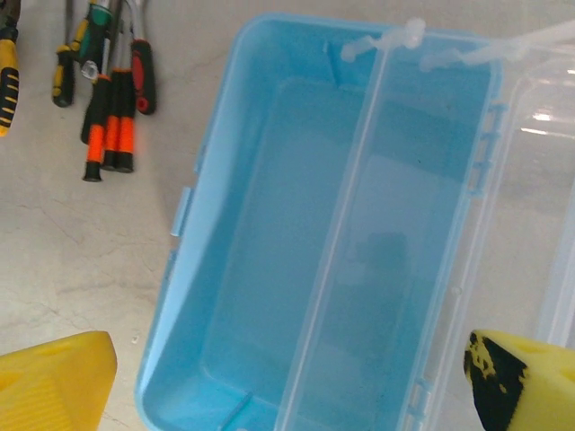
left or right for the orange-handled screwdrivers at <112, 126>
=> left
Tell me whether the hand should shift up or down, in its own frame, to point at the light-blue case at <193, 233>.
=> down
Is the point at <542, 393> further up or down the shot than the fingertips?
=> down
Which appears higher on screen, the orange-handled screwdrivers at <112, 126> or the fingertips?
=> the orange-handled screwdrivers at <112, 126>
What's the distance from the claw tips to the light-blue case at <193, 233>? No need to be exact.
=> about 15 cm
